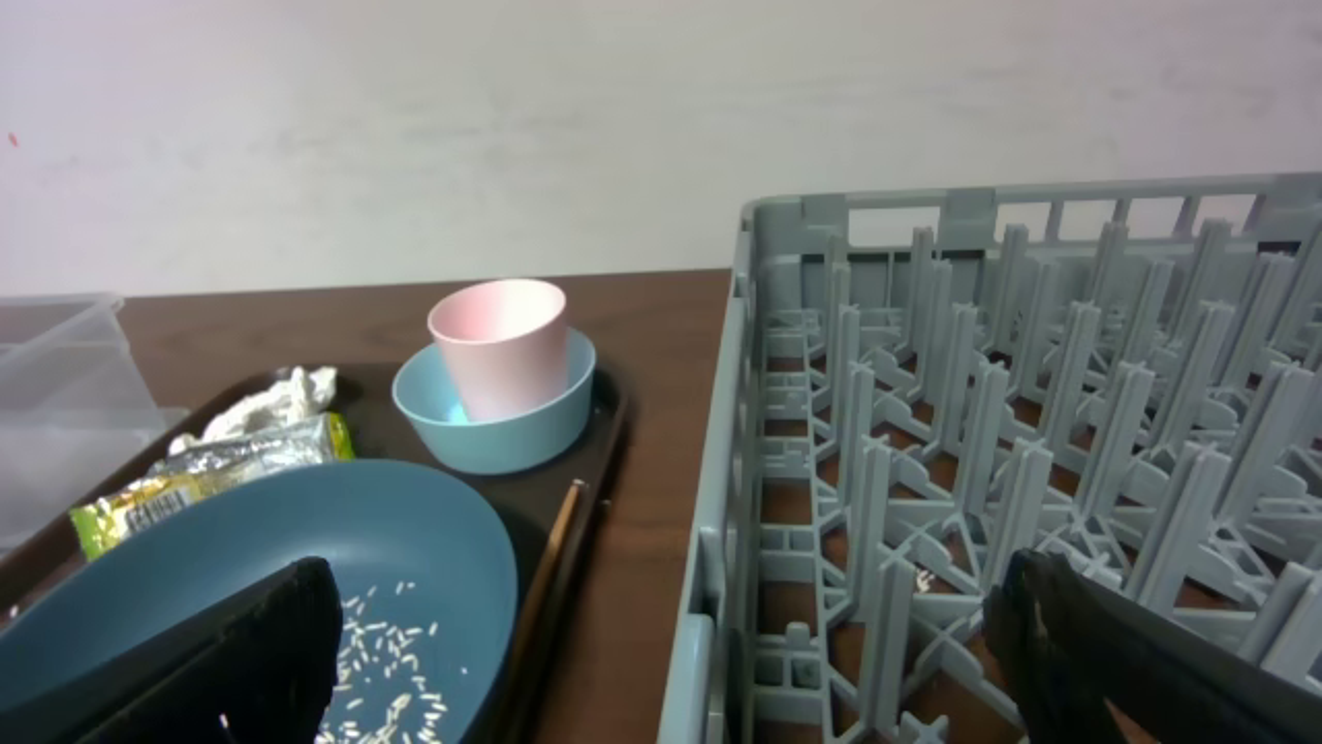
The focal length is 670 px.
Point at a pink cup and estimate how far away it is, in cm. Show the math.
Position in the image: (521, 354)
Edges: (446, 366), (564, 327)
Size in the image = √((564 - 446)² + (366 - 327)²) = 124 px
True size ≈ 6.5 cm
Distance from the camera = focal length × true size / size in the image = 670 × 6.5 / 124 = 35.1 cm
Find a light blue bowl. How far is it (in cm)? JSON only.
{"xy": [488, 447], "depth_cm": 36.0}
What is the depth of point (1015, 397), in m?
0.395
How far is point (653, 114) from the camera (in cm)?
55.3
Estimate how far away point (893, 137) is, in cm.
54.4
